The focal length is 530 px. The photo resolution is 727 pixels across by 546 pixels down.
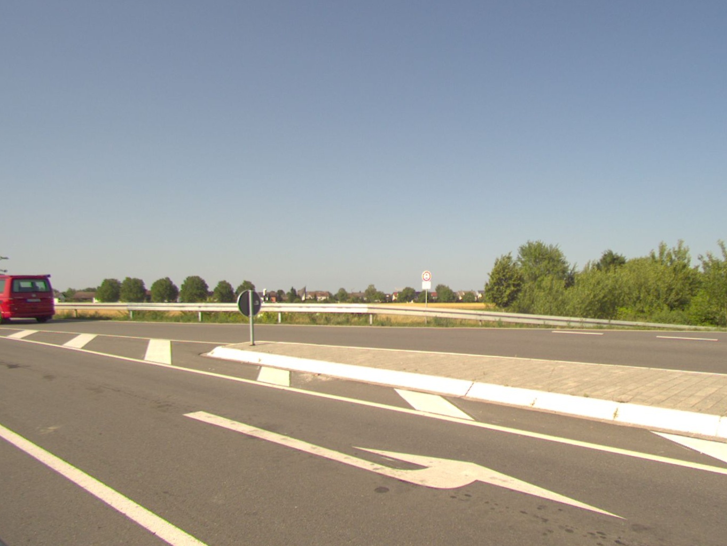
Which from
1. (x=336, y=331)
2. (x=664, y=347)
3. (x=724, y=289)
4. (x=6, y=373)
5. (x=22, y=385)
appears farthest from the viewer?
(x=724, y=289)

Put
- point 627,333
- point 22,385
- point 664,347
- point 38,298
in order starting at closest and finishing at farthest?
point 22,385 → point 664,347 → point 627,333 → point 38,298

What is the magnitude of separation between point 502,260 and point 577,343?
71.9 ft

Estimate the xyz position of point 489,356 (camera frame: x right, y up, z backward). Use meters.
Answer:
(2.62, -1.68, -10.83)

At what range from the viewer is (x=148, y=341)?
15391 millimetres

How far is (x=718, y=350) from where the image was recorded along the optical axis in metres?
11.3

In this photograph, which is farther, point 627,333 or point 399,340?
point 627,333

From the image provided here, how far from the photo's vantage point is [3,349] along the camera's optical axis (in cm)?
1412

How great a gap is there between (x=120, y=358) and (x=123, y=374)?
8.70ft

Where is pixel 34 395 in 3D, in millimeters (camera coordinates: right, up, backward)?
(-4564, -1678, -7913)

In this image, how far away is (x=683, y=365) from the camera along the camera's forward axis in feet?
30.3

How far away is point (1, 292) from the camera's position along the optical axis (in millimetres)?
23871

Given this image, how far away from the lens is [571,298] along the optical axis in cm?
3010

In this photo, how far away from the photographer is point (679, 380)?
22.3 feet

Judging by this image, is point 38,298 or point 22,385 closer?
point 22,385

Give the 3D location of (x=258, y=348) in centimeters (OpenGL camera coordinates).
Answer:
(-225, -160, -1183)

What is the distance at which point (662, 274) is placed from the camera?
31865mm

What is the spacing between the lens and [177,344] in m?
14.4

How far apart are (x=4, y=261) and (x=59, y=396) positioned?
39.3 m

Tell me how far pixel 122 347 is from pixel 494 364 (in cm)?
980

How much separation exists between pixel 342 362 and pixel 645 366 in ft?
17.9

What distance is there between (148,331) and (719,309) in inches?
1132
